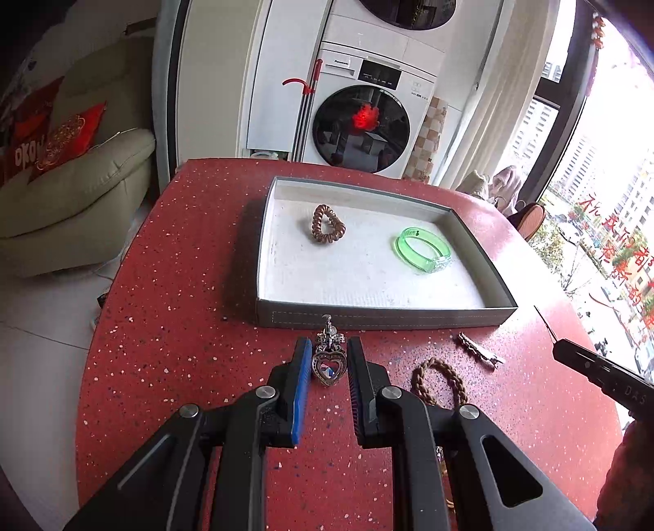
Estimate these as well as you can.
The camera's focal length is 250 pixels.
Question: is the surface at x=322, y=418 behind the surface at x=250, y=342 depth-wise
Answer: no

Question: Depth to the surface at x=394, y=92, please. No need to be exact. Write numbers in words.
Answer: thirty-seven inches

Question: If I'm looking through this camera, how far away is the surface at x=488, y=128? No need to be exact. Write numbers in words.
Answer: thirty-five inches

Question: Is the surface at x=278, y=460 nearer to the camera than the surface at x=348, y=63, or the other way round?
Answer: the surface at x=278, y=460

